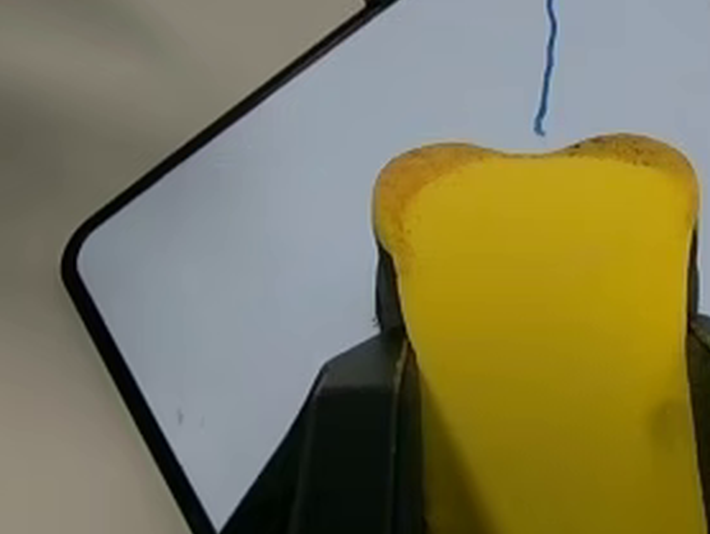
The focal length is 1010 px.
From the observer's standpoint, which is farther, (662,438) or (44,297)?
(44,297)

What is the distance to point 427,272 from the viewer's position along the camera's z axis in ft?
0.322

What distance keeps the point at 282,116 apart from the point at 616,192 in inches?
6.91

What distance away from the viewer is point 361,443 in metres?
0.077

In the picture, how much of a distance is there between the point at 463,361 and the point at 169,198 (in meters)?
0.183

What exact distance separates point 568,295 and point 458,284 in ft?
0.035

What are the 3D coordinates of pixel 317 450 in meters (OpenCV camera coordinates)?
(-0.003, 0.014, 0.076)

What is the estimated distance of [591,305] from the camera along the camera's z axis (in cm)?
9.5

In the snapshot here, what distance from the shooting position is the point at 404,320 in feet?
0.326

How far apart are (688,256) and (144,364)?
165mm

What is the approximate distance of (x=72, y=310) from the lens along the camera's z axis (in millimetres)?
256

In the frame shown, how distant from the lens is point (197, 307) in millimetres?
247

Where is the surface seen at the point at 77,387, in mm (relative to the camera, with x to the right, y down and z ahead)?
(-63, 28, 240)

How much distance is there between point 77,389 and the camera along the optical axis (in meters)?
0.239

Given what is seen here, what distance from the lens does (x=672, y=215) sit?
99mm

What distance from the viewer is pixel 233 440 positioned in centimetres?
22.6

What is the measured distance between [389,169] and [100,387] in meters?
0.153

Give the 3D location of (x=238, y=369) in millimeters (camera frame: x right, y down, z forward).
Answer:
(-26, 23, 236)
